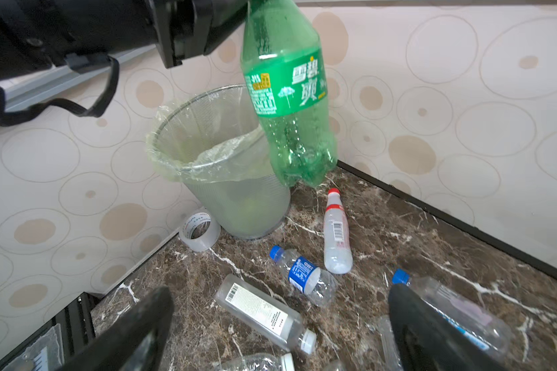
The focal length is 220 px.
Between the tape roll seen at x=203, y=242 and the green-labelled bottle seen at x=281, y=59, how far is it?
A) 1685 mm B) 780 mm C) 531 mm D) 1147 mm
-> C
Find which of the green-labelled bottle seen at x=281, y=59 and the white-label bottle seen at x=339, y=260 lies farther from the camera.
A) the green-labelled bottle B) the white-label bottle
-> B
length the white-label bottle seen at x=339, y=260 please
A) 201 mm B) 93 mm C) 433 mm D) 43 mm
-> A
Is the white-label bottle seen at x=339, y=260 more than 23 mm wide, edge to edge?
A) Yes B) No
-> A
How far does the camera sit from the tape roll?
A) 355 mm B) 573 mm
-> B
